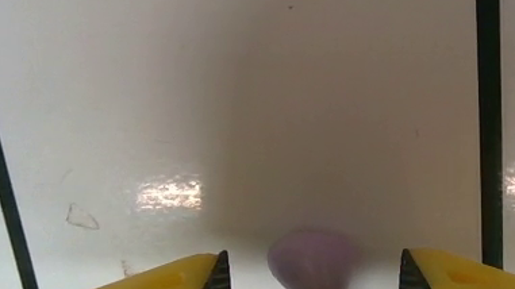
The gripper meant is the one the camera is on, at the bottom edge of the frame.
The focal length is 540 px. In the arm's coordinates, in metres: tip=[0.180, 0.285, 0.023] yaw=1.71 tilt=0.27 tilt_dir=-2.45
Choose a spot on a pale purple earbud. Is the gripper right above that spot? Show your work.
Pale purple earbud: pixel (312, 262)
Going straight down, the gripper lands at: (322, 242)
Error right in the image ≈ -0.002 m
Error up in the image ≈ -0.004 m
Image right, in the arm's axes = (cos(yaw), sin(yaw)) = (cos(1.71), sin(1.71)) = (-0.139, 0.990)
Image up, in the arm's axes = (-sin(yaw), cos(yaw)) = (-0.990, -0.139)
Move = error right × image right + error up × image up = -0.002 × (-0.139, 0.990) + (-0.004) × (-0.990, -0.139) = (0.004, -0.001) m
New position = tip + move = (0.180, 0.285) + (0.004, -0.001) = (0.184, 0.284) m
Distance to move = √(0.004² + (-0.001)²) = 0.004 m
Lined up (within 0.02 m)? 0.004 < 0.02, so yes
